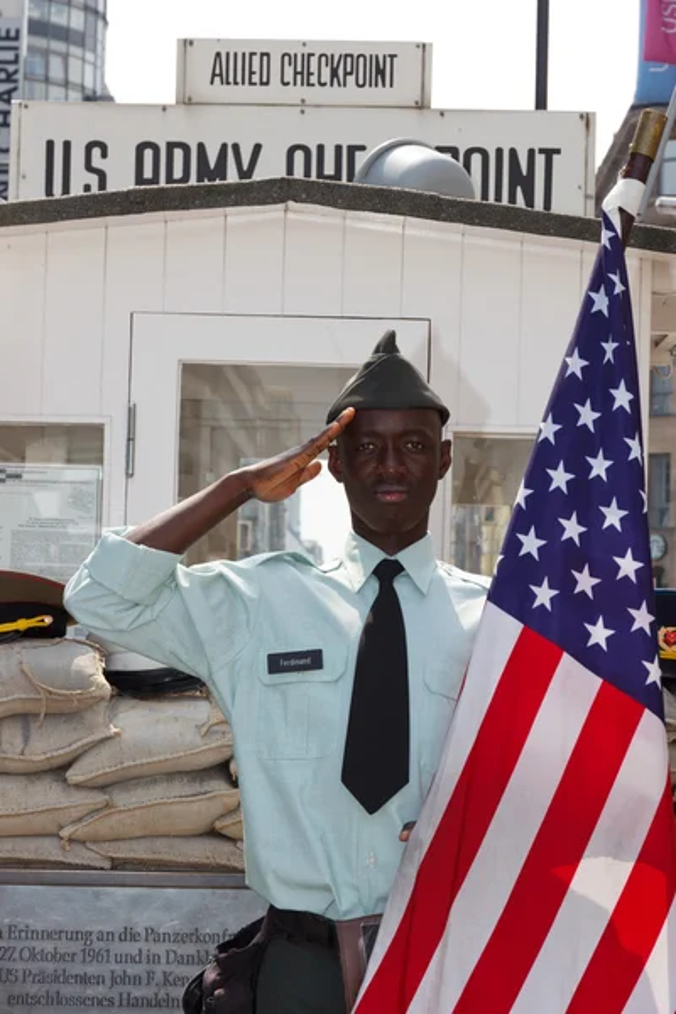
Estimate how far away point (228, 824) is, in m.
4.223
